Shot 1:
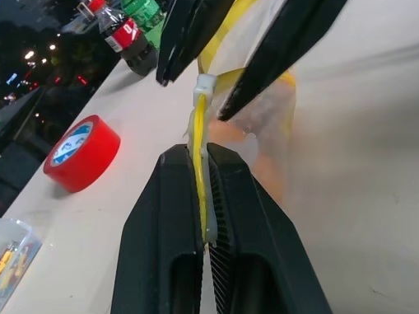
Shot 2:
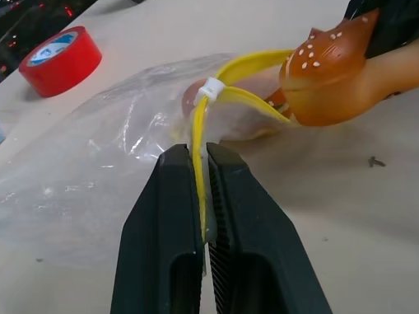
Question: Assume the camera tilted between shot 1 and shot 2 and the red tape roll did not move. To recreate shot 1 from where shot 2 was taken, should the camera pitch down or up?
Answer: up

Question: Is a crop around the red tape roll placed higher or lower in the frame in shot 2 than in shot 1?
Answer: higher

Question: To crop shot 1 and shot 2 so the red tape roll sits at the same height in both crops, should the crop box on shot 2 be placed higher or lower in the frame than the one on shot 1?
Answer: higher

